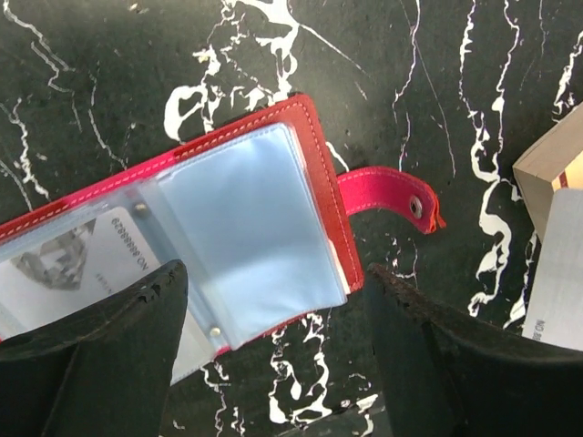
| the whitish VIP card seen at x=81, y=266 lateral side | left |
